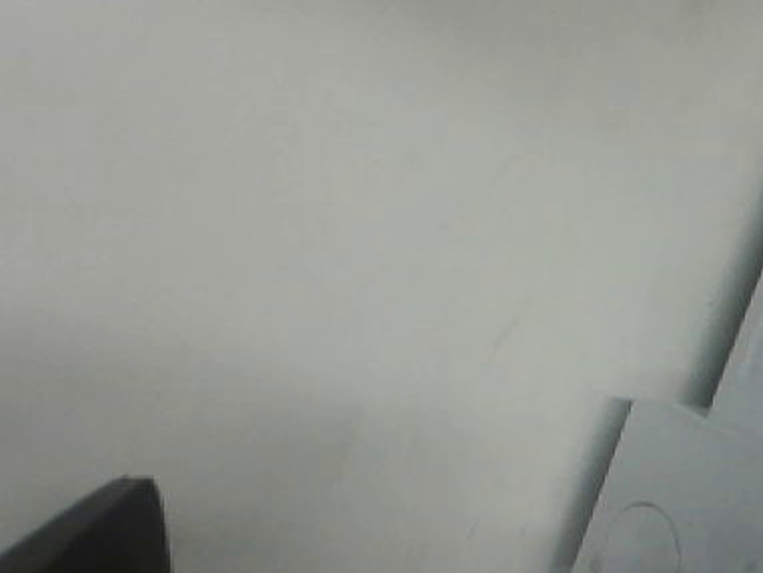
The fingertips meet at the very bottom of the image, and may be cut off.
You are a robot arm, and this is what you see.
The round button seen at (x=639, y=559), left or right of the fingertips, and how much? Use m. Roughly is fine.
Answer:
0.04 m right
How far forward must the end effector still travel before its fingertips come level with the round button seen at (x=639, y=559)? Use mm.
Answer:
Approx. 167 mm
